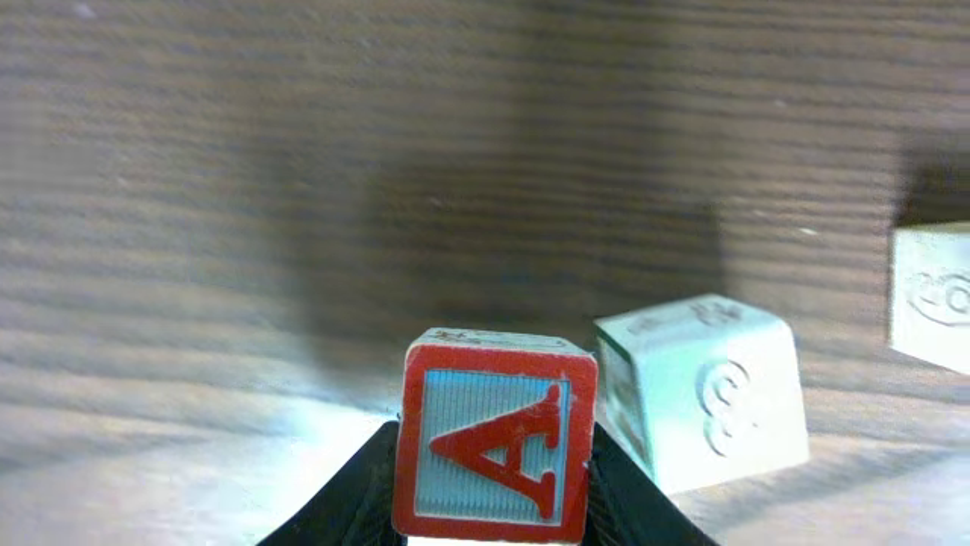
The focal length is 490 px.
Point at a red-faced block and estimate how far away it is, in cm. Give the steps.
Pixel: (500, 387)
Edge pixels: (400, 429), (591, 445)
Apparent size = √((591 − 400)² + (445 − 429)²) = 192 px
Physical size ≈ 2.9 cm
Distance from the camera = focal length × physical size / apparent size = 490 × 2.9 / 192 = 7.4 cm
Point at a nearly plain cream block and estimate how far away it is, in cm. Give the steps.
Pixel: (931, 247)
Edge pixels: (929, 225), (929, 361)
Apparent size = 361 − 225 = 136 px
Physical size ≈ 3.2 cm
Distance from the camera = focal length × physical size / apparent size = 490 × 3.2 / 136 = 11.5 cm
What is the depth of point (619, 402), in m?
0.11
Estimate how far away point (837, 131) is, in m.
0.12
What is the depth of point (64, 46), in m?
0.11
